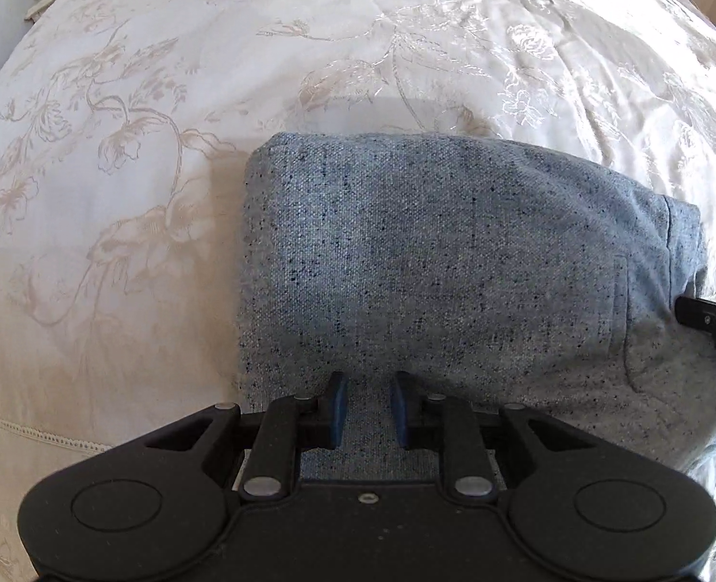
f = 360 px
Need depth of the point at (149,159) from the camera. Report lengths in meters. Roughly 0.182 m
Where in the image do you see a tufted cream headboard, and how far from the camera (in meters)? There isn't a tufted cream headboard in this view.
In this image, is the point at (334,14) over 0.1 m away from the camera? (Y/N) Y
Quick check: how far is the floral bedspread at (125,127) from the point at (462,445)? Report lengths in meters. Roughly 0.269 m
